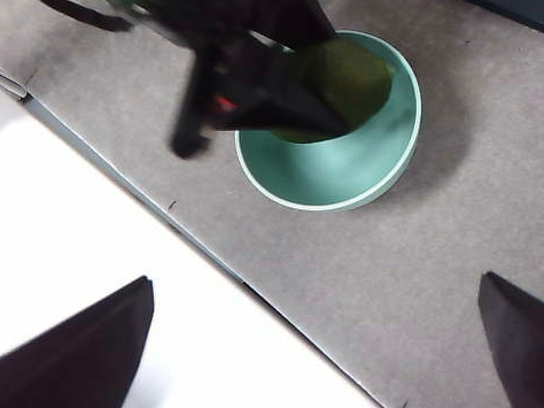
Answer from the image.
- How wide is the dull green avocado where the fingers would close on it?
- approx. 0.053 metres
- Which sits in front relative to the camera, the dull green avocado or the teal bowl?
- the dull green avocado
